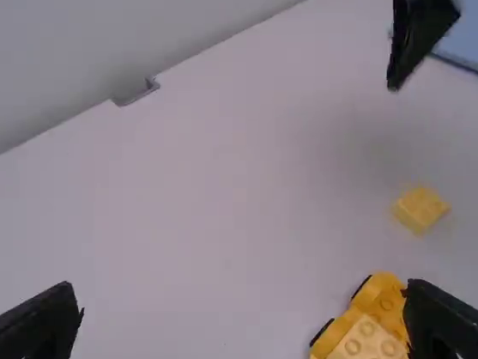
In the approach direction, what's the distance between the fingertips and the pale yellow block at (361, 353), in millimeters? 72 millimeters
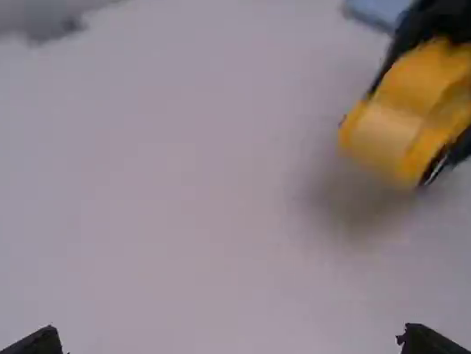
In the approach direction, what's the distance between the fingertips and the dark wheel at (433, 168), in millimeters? 115 millimeters
